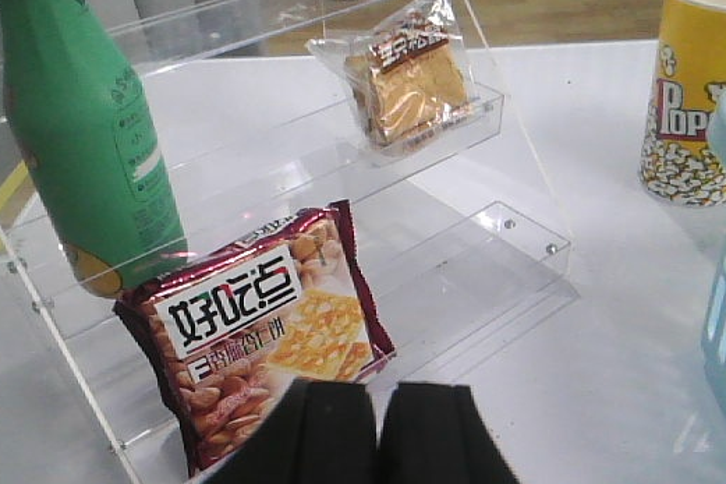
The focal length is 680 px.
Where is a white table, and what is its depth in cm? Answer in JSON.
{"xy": [602, 391], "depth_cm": 45.3}
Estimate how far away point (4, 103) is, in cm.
32.8
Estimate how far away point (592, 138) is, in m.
0.70
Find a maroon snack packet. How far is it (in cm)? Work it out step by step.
Position in the image: (261, 341)
Edge pixels: (157, 384), (366, 284)
Size in the image = √((366 − 157)² + (384 − 284)²) = 232 px
True size ≈ 13.7 cm
Depth = focal length × true size ÷ size in the image = 680 × 13.7 ÷ 232 = 40.2 cm
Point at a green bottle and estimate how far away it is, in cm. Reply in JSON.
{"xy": [82, 127], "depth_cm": 32.4}
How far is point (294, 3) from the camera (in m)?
0.44
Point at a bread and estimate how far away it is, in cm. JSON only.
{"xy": [411, 84], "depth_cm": 46.9}
